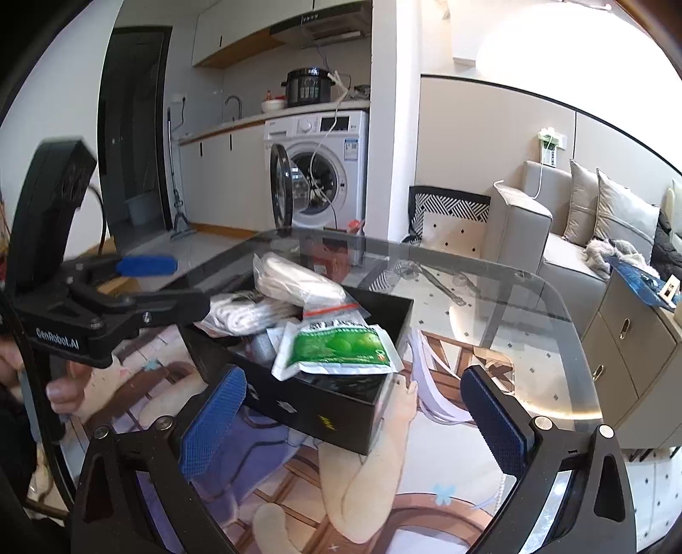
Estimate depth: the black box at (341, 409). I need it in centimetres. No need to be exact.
15
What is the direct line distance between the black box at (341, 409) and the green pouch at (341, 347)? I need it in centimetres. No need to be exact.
4
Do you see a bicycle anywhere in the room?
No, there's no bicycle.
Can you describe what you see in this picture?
A black box holding a green packet and bundles of white cable sits on a glass-topped table, with gripper jaws in front and a washing machine, a kitchen counter and a grey sofa behind.
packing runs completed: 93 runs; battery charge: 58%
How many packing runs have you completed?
I have completed 93 packing runs.
